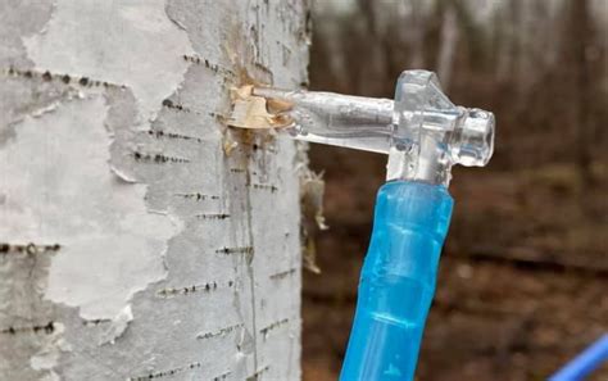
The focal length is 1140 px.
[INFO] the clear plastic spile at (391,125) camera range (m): 0.193
